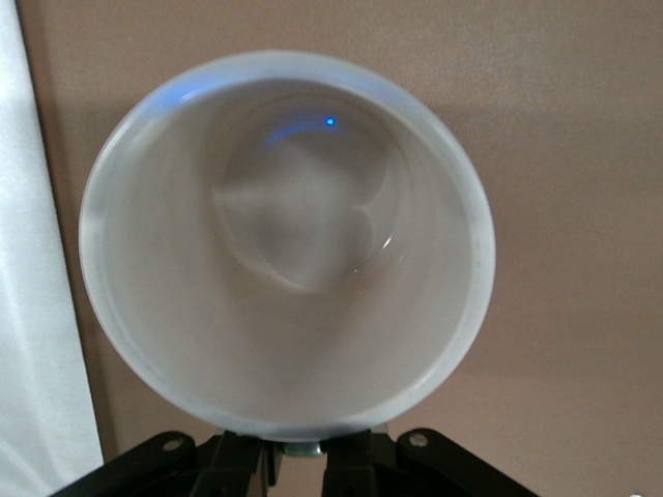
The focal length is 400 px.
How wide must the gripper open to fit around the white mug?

Approx. 11cm.

